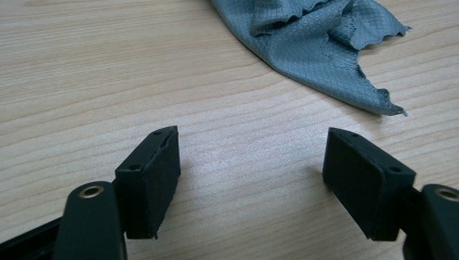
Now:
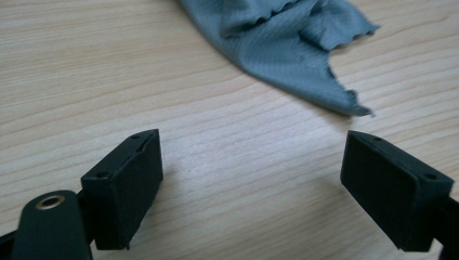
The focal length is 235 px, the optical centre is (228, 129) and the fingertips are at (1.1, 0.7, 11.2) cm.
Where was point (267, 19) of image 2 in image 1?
[299, 18]
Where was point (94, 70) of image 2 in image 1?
[129, 64]
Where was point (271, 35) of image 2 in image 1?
[301, 33]
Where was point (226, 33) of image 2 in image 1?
[257, 31]
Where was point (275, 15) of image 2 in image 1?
[307, 14]
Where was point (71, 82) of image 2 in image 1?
[108, 75]
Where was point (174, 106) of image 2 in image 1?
[205, 100]
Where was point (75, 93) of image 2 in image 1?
[111, 85]
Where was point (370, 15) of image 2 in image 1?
[401, 16]
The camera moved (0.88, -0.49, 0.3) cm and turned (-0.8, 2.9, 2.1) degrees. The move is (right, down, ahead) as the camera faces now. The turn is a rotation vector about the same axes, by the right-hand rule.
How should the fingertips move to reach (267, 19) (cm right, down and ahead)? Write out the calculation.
Same point in image 1: (299, 18)
Lens distortion: small
With the camera's turn undone = (299, 18) rotated by (0.8, -2.9, -2.1) degrees = (283, 13)
Disparity in x = 283 - 267 = 16 px
Pixels from centre = 283 - 228 = 55 px
Depth = (focal length * move right - pixels from centre * move ahead) / disparity = (235 * 0.88 - 55 * 0.3) / 16 = (206.8 - 16.5) / 16 = 190.3 / 16 = 11.9 cm
Right of the camera = (x - centre x) * depth / focal length = (267 - 228) * 11.9 / 235 = 2.0 cm
Down from the camera = (y - centre y) * depth / focal length = (19 - 129) * 11.9 / 235 = -5.6 cm
Offset = (right, down, depth) - fingertips = (2.0, -5.6, 11.9) - (1.1, 0.7, 11.2) = (0.9, -6.3, 0.7) cm
Would closing now pinch that exact spot? no
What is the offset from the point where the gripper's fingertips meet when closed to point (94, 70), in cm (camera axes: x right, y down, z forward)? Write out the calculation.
Same point in image 1: (129, 64)
Lens distortion: small
With the camera's turn undone = (129, 64) rotated by (0.8, -2.9, -2.1) degrees = (112, 63)
Disparity in x = 112 - 94 = 18 px
Pixels from centre = 112 - 228 = -116 px
Depth = (focal length * move right - pixels from centre * move ahead) / disparity = (235 * 0.88 - (-116) * 0.3) / 18 = (206.8 - (-34.8)) / 18 = 241.6 / 18 = 13.4 cm
Right of the camera = (x - centre x) * depth / focal length = (94 - 228) * 13.4 / 235 = -7.6 cm
Down from the camera = (y - centre y) * depth / focal length = (70 - 129) * 13.4 / 235 = -3.4 cm
Offset = (right, down, depth) - fingertips = (-7.6, -3.4, 13.4) - (1.1, 0.7, 11.2) = (-8.7, -4.1, 2.2) cm
Would closing now pinch that exact spot? no
